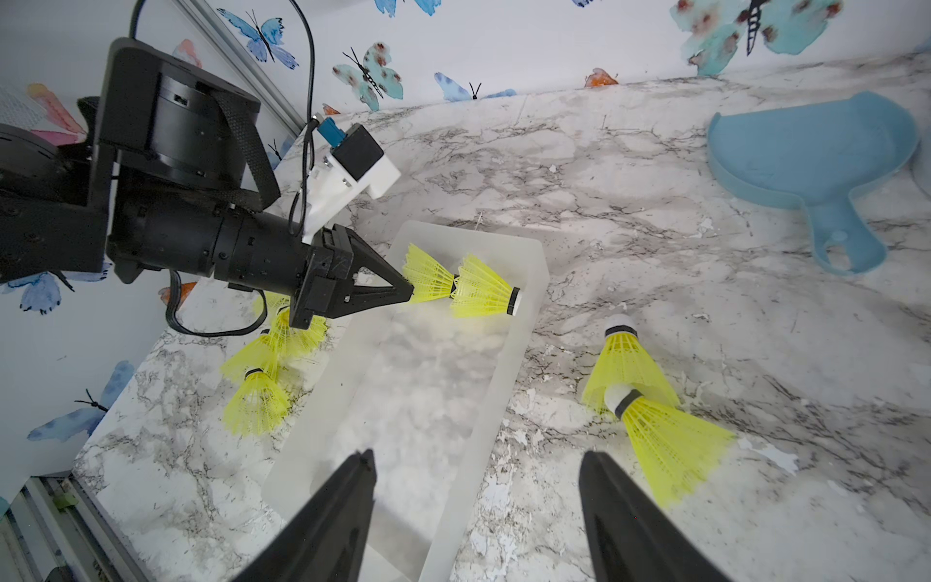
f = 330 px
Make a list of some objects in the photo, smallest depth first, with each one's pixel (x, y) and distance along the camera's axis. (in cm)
1. yellow shuttlecock: [676, 450], 21.5 cm
2. yellow shuttlecock: [622, 359], 24.3 cm
3. blue dustpan: [816, 159], 29.5 cm
4. yellow shuttlecock: [479, 291], 31.7 cm
5. white plastic tray: [421, 387], 33.7 cm
6. yellow shuttlecock: [260, 405], 37.1 cm
7. yellow shuttlecock: [261, 353], 39.7 cm

